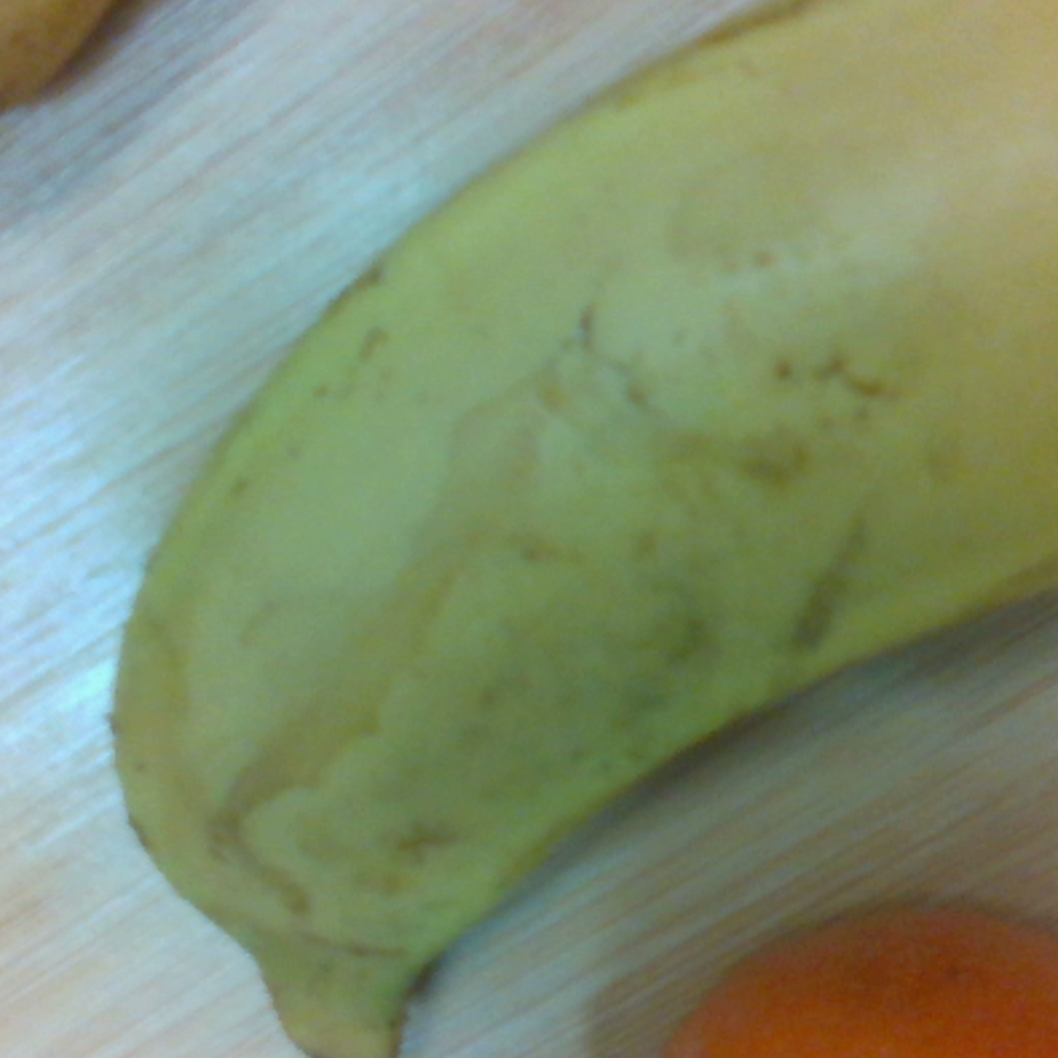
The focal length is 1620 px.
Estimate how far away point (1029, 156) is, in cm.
8.0
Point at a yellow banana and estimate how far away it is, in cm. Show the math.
Location: (762, 440)
Opposite edges: (591, 108), (901, 643)
Size in the image = sqrt((901 - 591)**2 + (643 - 108)**2) = 618 px
Actual size ~ 3.5 cm
Distance from the camera = focal length * actual size / size in the image = 1620 * 3.5 / 618 = 9.2 cm
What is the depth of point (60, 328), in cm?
11.7
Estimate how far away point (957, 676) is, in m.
0.124
